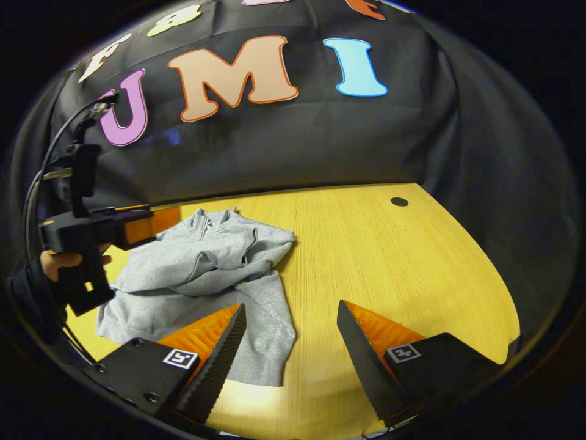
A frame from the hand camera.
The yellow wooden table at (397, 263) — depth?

approximately 338 mm

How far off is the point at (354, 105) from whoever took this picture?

approximately 477 mm

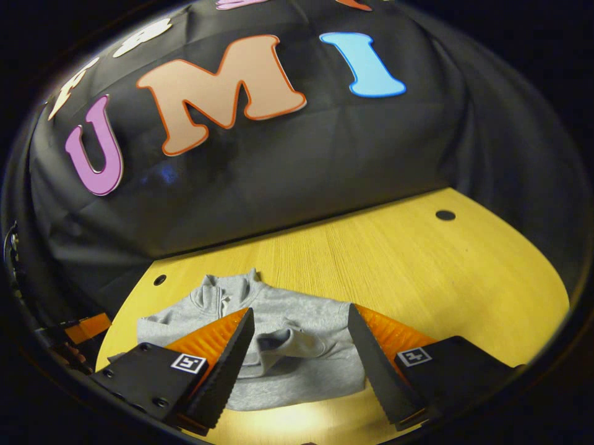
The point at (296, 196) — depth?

approximately 454 mm

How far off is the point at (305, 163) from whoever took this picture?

approximately 415 mm

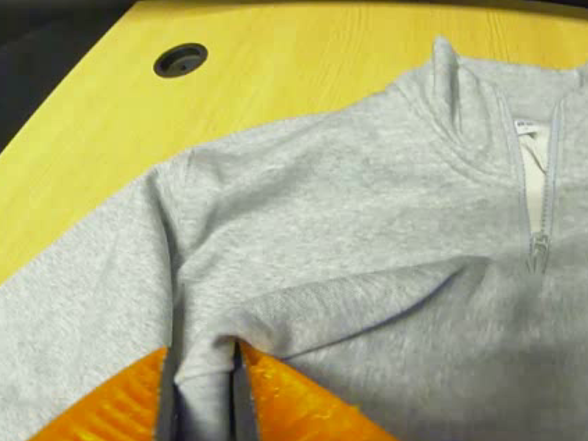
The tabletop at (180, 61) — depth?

approximately 389 mm

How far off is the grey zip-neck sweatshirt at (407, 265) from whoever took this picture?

approximately 225 mm

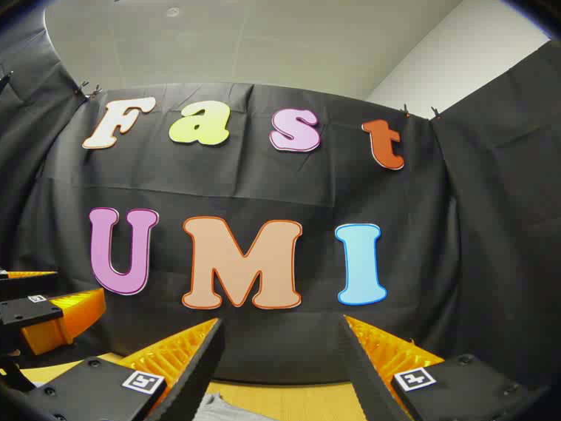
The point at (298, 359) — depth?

approximately 592 mm

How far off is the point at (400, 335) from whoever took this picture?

approximately 620 mm

